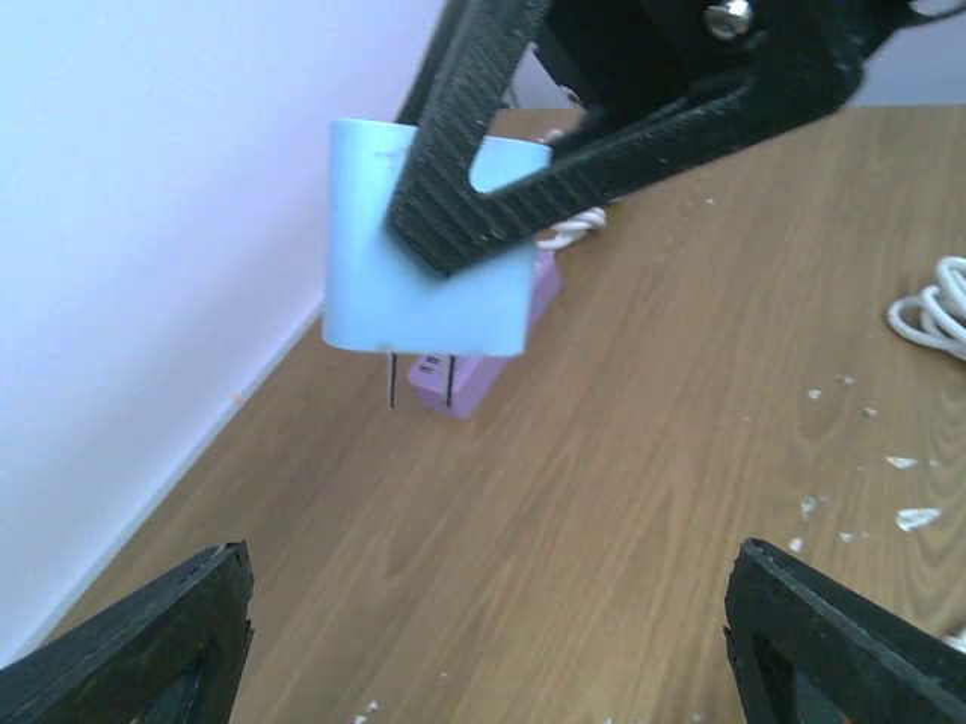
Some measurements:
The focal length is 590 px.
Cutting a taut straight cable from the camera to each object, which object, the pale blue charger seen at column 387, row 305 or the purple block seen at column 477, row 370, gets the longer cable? The purple block.
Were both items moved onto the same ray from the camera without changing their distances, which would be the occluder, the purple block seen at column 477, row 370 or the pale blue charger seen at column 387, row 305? The pale blue charger.
